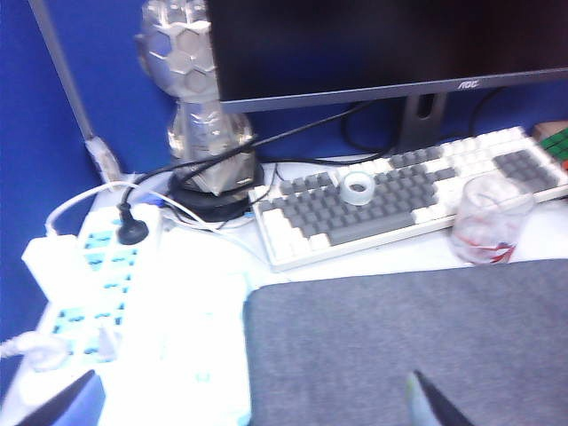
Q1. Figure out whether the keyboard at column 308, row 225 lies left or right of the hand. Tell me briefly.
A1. Right, no doubt.

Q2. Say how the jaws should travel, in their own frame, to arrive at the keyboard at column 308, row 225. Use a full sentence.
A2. The gripper should go 27 mm to the right, 186 mm down and 383 mm forward.

